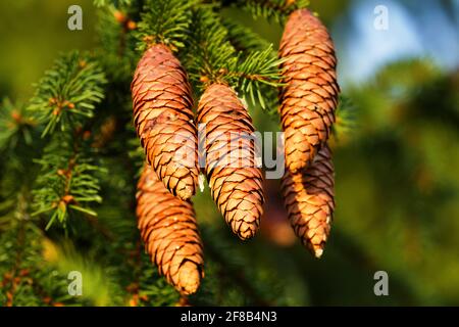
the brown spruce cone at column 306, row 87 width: 3.9 cm.
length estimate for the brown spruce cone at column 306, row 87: 11.0 cm.
